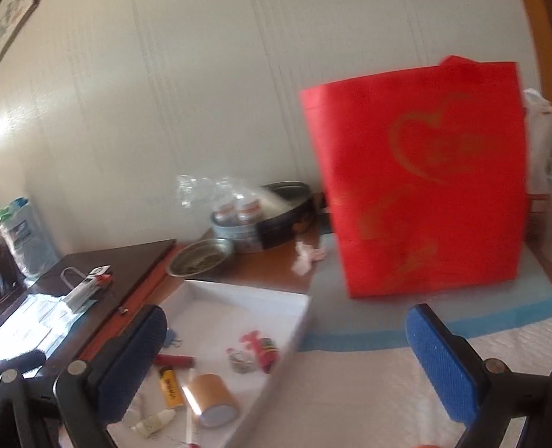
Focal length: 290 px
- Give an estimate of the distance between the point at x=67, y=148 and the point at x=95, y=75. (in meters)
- 0.386 m
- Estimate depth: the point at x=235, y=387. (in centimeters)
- 31.4 cm
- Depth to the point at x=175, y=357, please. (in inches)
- 14.3 in
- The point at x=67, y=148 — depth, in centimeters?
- 99.8 cm
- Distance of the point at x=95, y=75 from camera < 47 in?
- yep
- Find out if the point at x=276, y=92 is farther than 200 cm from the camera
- nope
